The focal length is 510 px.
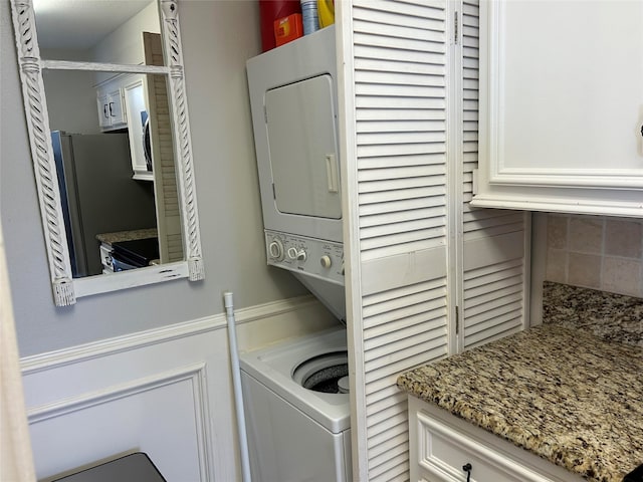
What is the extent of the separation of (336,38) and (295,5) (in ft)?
1.64

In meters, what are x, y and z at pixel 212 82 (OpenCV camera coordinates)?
(-0.37, -0.54, 1.76)

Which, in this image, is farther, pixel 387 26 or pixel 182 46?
pixel 182 46

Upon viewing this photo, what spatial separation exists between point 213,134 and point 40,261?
26.7 inches

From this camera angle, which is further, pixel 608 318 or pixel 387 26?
pixel 608 318

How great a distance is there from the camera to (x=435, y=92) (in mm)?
1407

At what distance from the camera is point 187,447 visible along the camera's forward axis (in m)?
1.86

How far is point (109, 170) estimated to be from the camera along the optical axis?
164 cm

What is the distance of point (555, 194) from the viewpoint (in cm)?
131

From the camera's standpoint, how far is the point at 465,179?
4.98ft

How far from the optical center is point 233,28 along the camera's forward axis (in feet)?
5.86

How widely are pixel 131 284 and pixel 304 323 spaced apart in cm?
71

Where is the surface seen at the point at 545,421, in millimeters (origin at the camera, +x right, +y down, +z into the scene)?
(486, 392, 1120)

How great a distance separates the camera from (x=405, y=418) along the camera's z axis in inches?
57.6

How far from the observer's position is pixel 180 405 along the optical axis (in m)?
1.83

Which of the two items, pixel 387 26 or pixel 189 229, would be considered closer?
pixel 387 26

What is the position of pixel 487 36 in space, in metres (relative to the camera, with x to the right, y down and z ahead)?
(0.45, -0.56, 1.41)

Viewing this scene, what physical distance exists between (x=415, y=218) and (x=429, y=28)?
51 cm

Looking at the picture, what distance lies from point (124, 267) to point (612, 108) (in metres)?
1.43

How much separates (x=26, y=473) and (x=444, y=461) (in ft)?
3.49

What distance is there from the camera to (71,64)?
1.51m
